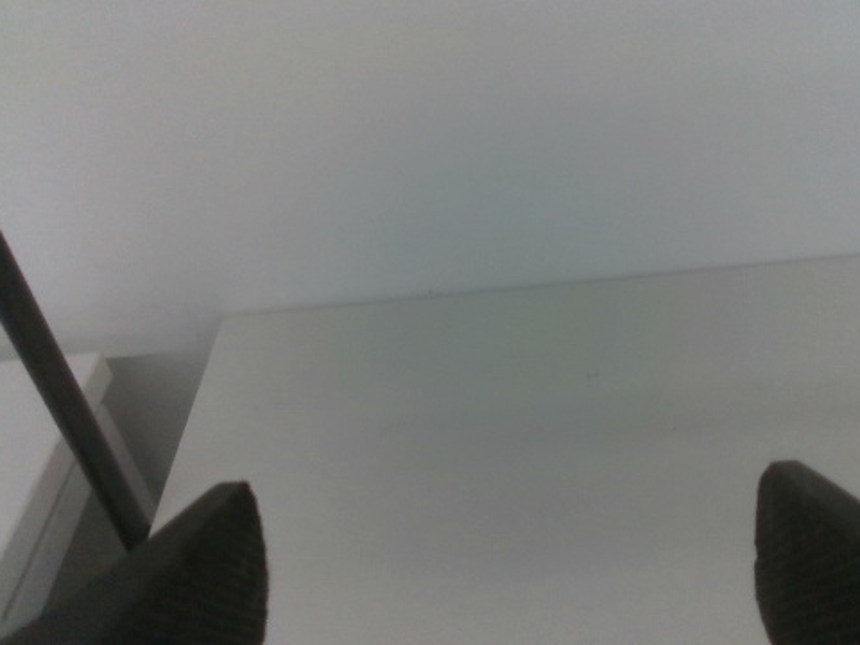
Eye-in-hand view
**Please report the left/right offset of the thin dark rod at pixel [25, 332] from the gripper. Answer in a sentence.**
Taken left-right from the claw, the thin dark rod at pixel [25, 332] is located 24.5 centimeters to the left.

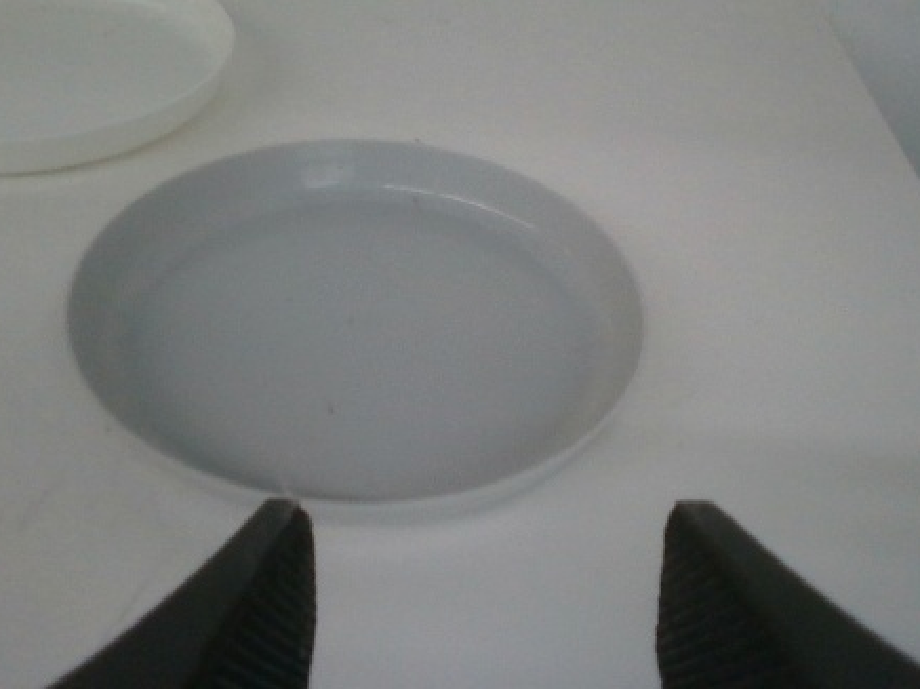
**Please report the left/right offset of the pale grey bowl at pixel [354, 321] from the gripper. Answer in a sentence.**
Taken left-right from the claw, the pale grey bowl at pixel [354, 321] is located 3.9 centimeters to the left.

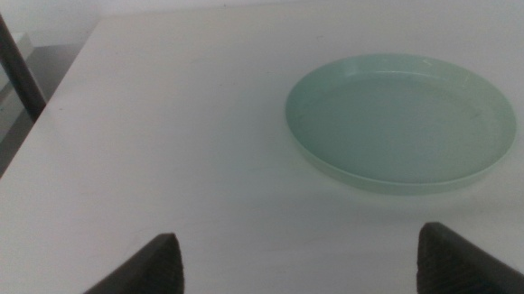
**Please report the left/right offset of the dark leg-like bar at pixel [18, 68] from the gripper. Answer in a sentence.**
Taken left-right from the claw, the dark leg-like bar at pixel [18, 68] is located 25.6 centimeters to the left.

